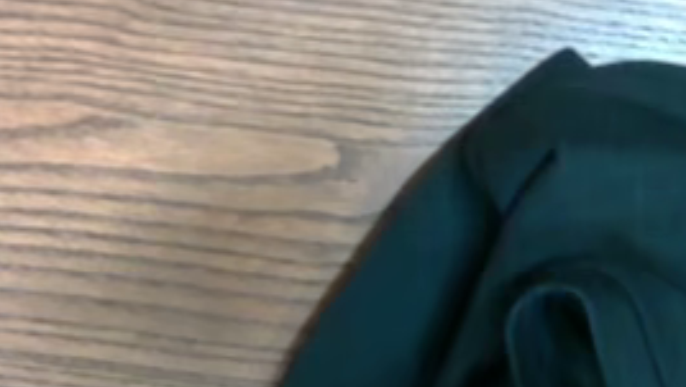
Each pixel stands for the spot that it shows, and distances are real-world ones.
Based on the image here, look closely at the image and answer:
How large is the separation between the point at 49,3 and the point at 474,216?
0.161 metres

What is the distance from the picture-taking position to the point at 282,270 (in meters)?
0.289

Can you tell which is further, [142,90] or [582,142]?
[142,90]

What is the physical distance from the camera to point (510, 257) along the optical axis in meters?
0.268

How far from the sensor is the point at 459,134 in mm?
282

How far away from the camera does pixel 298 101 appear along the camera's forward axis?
0.292m

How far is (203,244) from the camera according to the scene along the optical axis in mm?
293

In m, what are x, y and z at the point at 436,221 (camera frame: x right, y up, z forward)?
(0.032, -0.009, 0.277)

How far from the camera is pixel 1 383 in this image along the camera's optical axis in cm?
30.1

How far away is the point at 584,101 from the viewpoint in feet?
0.887

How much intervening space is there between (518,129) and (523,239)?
37 mm

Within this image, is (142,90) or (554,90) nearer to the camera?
(554,90)

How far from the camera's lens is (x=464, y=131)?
28.1 cm

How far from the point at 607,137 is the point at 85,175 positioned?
176mm

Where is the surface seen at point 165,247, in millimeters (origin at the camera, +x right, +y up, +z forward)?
(-59, -19, 295)

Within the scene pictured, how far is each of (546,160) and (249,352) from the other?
119 mm

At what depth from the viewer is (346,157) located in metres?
0.288

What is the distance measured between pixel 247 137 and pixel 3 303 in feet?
0.327

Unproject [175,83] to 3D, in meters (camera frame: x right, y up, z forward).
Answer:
(-0.055, 0.037, 0.298)

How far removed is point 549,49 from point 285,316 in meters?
0.128
